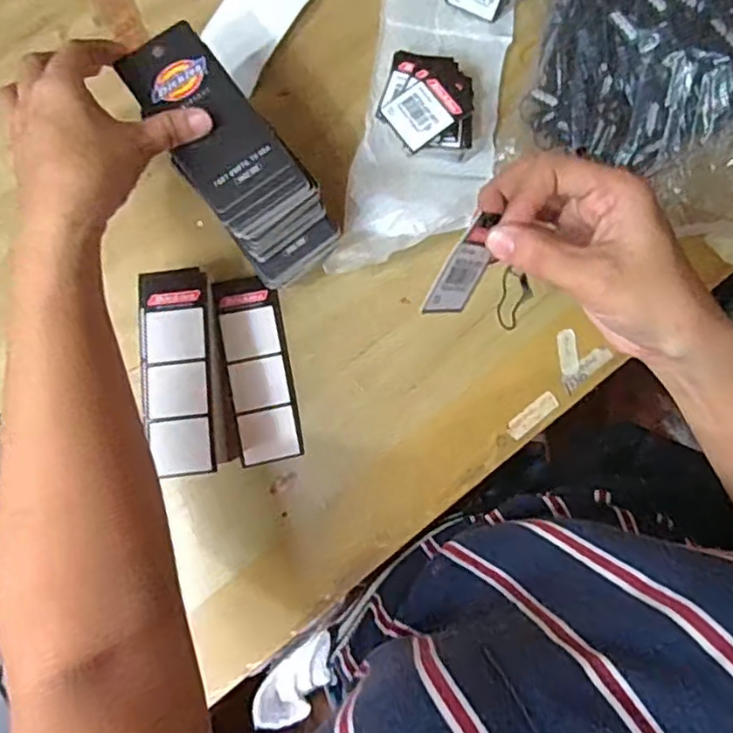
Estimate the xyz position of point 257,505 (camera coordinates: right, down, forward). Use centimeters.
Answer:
(-6.7, 8.6, 42.9)

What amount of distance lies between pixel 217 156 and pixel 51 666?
250mm

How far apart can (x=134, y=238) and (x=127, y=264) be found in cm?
2.0

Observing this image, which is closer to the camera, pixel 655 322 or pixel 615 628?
pixel 615 628

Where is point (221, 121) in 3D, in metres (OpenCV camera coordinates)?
(-0.079, -0.136, 0.366)

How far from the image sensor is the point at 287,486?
43.1cm

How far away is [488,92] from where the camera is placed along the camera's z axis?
17.52 inches

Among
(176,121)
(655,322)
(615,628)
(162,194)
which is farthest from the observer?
(162,194)

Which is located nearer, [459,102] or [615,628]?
[615,628]

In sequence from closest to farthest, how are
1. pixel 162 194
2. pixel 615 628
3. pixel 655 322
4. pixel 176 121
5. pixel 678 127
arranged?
pixel 615 628, pixel 655 322, pixel 176 121, pixel 678 127, pixel 162 194

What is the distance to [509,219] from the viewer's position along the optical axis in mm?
274

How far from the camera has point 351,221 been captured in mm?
435

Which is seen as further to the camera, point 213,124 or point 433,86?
point 433,86

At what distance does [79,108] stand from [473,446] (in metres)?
0.287

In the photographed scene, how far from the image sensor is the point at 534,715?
0.689 ft

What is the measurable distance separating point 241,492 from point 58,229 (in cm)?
19.5

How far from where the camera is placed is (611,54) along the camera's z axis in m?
0.410

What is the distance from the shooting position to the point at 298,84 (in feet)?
1.506

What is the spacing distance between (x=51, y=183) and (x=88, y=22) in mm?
242

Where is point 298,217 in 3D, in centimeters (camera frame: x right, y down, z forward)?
(-3.9, -8.7, 38.6)

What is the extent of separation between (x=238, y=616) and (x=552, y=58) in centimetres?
41.0

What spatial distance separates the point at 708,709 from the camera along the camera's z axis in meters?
0.195

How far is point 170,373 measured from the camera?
40.9 cm
